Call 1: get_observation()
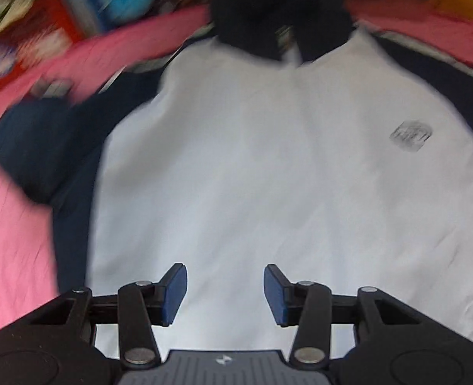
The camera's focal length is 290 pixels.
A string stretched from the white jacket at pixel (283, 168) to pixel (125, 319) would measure 19 cm.
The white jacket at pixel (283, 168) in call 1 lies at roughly 24 cm from the camera.
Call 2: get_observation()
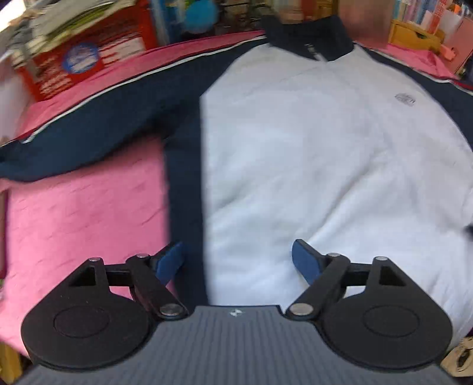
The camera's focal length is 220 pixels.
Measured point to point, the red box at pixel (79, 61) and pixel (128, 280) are 50 cm apart.
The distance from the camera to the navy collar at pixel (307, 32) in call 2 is 32 cm.
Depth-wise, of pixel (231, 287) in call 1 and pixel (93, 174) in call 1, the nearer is pixel (231, 287) in call 1.
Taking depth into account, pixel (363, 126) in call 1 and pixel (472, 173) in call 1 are 13 cm apart.
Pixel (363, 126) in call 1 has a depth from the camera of 25 cm.
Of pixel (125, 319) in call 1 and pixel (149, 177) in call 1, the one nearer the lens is pixel (125, 319) in call 1.
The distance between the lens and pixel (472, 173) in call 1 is 22 cm.
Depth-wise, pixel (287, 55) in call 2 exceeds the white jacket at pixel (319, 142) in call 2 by 10 cm.
